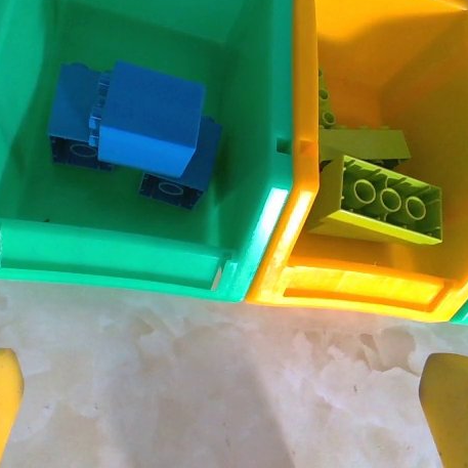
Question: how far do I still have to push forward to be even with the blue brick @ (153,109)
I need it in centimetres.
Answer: Approximately 9.5 centimetres

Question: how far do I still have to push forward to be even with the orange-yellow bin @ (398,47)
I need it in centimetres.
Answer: Approximately 20.9 centimetres

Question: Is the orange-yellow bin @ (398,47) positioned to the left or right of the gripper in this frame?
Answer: Right

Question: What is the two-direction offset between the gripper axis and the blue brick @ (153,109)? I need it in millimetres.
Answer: Left 27 millimetres, then up 43 millimetres

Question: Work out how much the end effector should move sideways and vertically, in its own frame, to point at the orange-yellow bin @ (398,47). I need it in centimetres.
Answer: Right 11.3 centimetres, then up 6.2 centimetres

